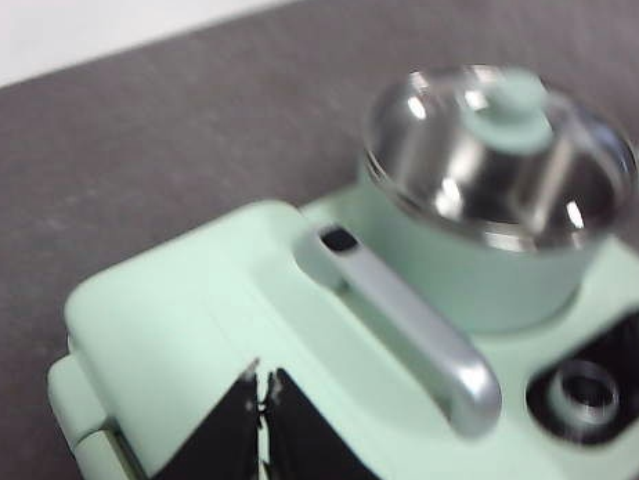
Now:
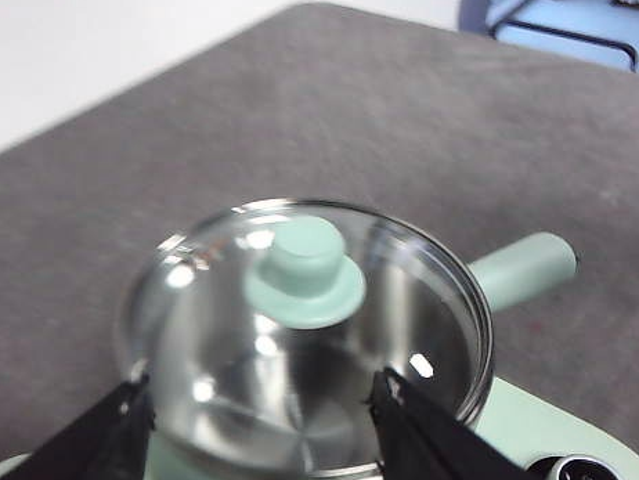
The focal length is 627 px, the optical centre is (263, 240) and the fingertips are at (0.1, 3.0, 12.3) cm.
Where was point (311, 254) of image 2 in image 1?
[520, 101]
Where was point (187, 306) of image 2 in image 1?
[413, 135]
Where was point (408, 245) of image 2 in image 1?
[586, 123]
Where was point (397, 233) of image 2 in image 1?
[580, 114]
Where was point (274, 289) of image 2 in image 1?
[486, 123]
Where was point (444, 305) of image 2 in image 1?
[600, 169]
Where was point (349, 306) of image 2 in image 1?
[536, 145]
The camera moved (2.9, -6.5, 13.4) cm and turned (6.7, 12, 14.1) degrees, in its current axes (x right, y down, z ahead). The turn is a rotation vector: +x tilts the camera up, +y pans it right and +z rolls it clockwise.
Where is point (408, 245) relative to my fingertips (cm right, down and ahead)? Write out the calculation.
Same point in image 1: (586, 123)
Lens distortion: small
Without the rotation = (586, 123) rotated by (-6.7, -12, -14.1) degrees = (405, 150)
Parallax in y = 150 - 245 = -95 px
Pixels from centre = 150 - 240 = -90 px
Depth = (focal length * move down - pixels from centre * move ahead) / parallax = (627 * (-6.5) - (-90) * 13.4) / (-95) = (-4075.5 - (-1206)) / (-95) = -2869.5 / (-95) = 30.2 cm
Right of the camera = (x - centre x) * depth / focal length = (408 - 263) * 30.2 / 627 = 7.0 cm
Down from the camera = (y - centre y) * depth / focal length = (245 - 240) * 30.2 / 627 = 0.2 cm
From the fingertips = (right, down, depth) - fingertips = (7.0, 0.2, 30.2) - (0.1, 3.0, 12.3) = (6.9, -2.8, 17.9) cm
Between the fingers? no
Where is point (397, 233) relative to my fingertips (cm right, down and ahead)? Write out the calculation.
Same point in image 1: (580, 114)
Lens distortion: small
Without the rotation = (580, 114) rotated by (-6.7, -12, -14.1) degrees = (398, 144)
Parallax in y = 144 - 233 = -89 px
Pixels from centre = 144 - 240 = -96 px
Depth = (focal length * move down - pixels from centre * move ahead) / parallax = (627 * (-6.5) - (-96) * 13.4) / (-89) = (-4075.5 - (-1286.4)) / (-89) = -2789.1 / (-89) = 31.3 cm
Right of the camera = (x - centre x) * depth / focal length = (397 - 263) * 31.3 / 627 = 6.7 cm
Down from the camera = (y - centre y) * depth / focal length = (233 - 240) * 31.3 / 627 = -0.3 cm
From the fingertips = (right, down, depth) - fingertips = (6.7, -0.3, 31.3) - (0.1, 3.0, 12.3) = (6.6, -3.3, 19.0) cm
Between the fingers? no
